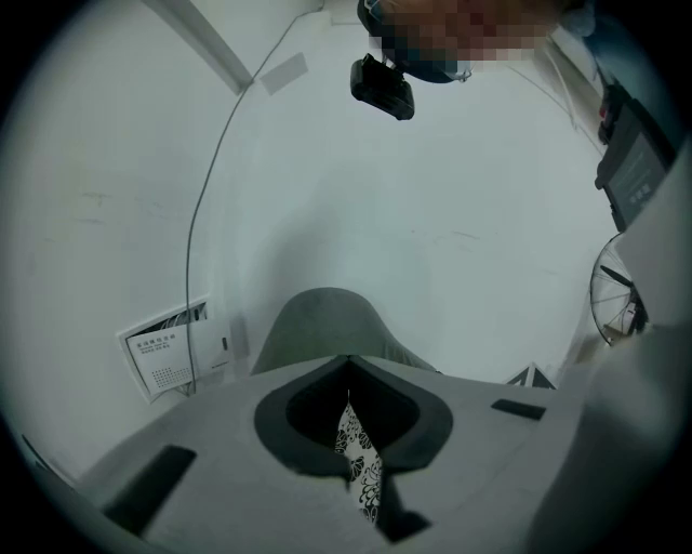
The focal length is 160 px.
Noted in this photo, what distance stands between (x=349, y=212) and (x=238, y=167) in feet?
1.424

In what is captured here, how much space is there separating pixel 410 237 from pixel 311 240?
1.052 feet

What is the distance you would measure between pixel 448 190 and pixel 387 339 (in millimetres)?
523

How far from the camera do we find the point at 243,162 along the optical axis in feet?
1.511

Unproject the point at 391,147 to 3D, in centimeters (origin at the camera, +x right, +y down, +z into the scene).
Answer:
(14.9, -42.2, 44.9)

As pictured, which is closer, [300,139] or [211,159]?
[211,159]

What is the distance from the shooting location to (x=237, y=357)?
1.846 feet

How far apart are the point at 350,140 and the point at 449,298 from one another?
0.644 m

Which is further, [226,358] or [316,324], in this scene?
[226,358]

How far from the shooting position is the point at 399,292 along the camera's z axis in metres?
0.534

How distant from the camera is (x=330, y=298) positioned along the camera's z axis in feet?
1.448

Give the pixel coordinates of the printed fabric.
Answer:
(356, 459)

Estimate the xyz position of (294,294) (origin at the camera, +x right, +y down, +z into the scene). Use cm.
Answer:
(-18.3, 6.9, 55.4)

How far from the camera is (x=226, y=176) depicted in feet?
1.403

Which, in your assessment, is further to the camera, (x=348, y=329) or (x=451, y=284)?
(x=451, y=284)

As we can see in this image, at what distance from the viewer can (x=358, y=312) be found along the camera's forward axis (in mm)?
463

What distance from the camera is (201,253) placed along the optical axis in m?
0.413

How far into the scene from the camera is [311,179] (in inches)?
19.13
